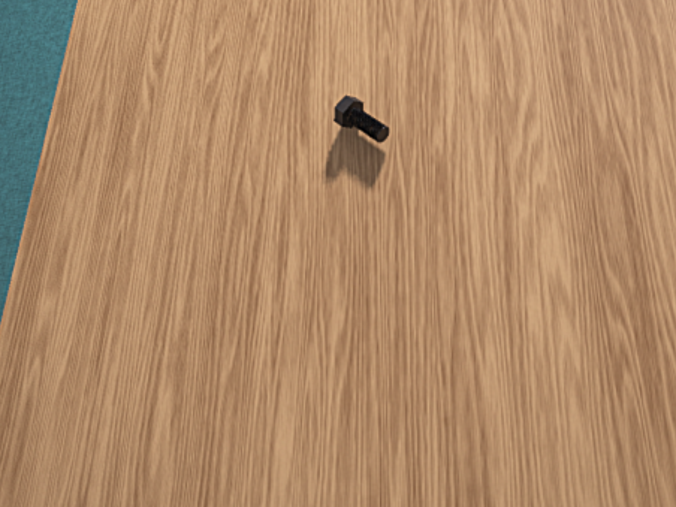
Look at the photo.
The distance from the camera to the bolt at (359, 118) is 33.1 centimeters.
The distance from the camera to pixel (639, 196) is 28.1 centimeters.
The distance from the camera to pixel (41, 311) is 36.8 centimeters.
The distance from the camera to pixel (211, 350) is 32.2 centimeters.
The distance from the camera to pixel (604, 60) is 31.0 centimeters.
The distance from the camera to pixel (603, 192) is 28.7 centimeters.
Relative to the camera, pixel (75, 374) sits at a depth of 34.4 centimeters.
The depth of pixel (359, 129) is 33.3 centimeters.
